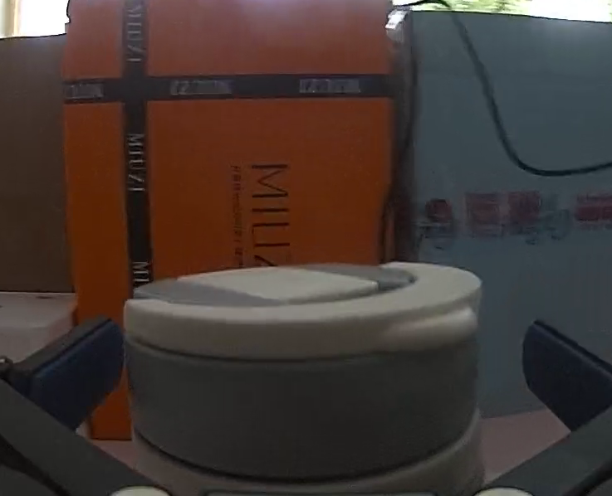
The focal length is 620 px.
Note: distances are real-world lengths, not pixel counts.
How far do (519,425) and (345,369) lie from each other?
35.9cm

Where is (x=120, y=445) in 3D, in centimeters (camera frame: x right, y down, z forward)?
(-12.7, 13.9, 40.3)

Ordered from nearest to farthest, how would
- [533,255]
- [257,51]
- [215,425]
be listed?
[215,425]
[257,51]
[533,255]

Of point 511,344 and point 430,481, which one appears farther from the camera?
point 511,344

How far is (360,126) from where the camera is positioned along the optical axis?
39.4 centimetres

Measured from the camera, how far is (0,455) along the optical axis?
7.9 centimetres

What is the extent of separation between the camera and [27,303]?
404 mm

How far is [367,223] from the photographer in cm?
40.5

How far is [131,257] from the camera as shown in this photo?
39.0 centimetres

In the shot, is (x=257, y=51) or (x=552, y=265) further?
(x=552, y=265)

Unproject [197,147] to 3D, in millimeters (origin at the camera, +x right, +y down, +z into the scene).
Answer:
(-68, -63, 383)

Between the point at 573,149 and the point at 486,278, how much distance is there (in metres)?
0.115

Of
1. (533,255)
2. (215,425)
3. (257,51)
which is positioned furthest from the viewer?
(533,255)

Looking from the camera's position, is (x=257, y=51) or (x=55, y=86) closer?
(x=257, y=51)

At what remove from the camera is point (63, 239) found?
0.446 meters

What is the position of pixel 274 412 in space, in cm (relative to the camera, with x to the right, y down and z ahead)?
(-0.6, 2.9, 10.7)

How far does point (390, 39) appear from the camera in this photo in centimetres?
38.9

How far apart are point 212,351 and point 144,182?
29.3 cm

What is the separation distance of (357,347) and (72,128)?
322 mm

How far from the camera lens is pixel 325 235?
15.88 inches

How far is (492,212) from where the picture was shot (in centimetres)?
41.8

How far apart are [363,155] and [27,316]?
0.793 feet

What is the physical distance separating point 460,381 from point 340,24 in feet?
1.035
